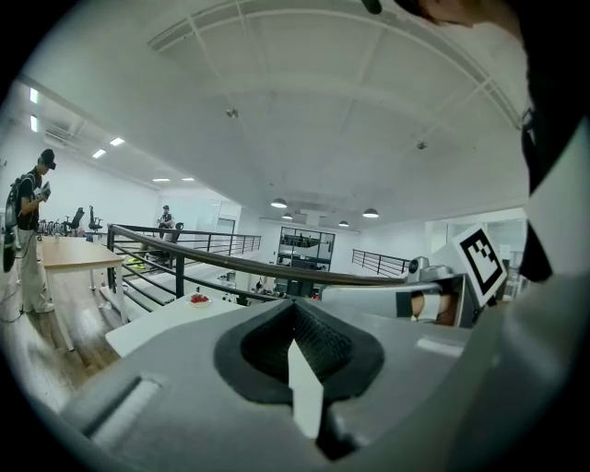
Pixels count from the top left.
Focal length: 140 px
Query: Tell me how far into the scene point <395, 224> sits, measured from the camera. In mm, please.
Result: 5255 mm
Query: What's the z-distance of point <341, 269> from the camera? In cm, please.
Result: 843.1 cm
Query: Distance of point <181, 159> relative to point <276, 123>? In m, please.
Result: 2.131 m
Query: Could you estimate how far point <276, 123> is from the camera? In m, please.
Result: 2.643 m
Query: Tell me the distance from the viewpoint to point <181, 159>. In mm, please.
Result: 2041 mm
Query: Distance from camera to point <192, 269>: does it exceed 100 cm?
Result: Yes
